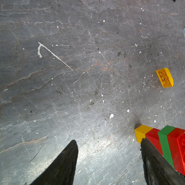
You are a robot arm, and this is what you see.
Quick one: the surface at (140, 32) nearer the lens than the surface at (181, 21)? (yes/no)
Yes
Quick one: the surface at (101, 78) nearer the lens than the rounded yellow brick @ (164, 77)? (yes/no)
Yes
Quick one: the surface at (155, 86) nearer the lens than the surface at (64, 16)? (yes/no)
No
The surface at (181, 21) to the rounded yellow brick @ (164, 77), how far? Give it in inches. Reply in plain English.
approx 13 inches
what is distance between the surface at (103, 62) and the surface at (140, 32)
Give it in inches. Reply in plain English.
About 7 inches apart.
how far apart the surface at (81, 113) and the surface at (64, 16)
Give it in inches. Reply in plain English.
7 inches
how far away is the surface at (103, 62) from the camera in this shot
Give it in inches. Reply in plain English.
Close to 9 inches.
